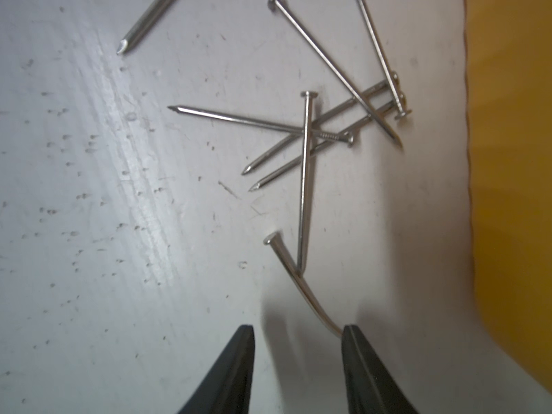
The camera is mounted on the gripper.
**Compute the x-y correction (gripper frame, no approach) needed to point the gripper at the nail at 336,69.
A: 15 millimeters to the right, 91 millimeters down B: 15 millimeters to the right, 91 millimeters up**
B

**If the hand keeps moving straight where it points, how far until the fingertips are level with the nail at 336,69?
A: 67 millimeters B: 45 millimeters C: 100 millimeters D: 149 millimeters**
B

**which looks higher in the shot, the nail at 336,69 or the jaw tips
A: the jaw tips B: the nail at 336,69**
B

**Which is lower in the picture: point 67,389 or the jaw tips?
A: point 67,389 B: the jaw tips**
A

